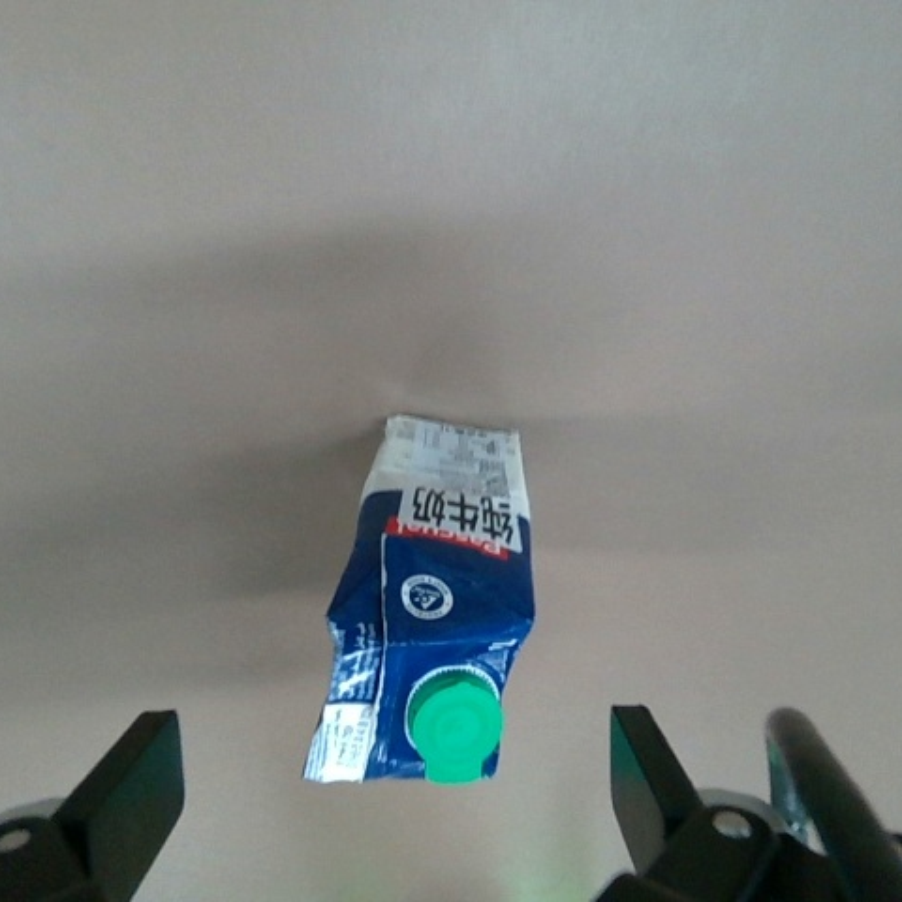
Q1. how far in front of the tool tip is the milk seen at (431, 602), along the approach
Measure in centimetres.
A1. Approx. 8 cm.

